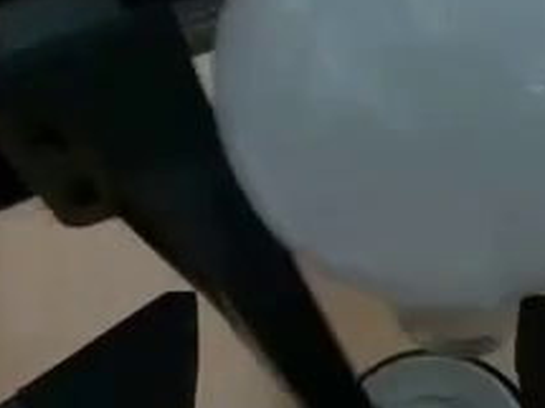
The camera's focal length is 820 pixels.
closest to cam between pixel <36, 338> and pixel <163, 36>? pixel <163, 36>
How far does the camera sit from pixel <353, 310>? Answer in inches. approximately 11.2 inches
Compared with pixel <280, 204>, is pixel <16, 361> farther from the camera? yes
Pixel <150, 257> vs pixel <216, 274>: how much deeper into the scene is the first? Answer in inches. approximately 7.8 inches
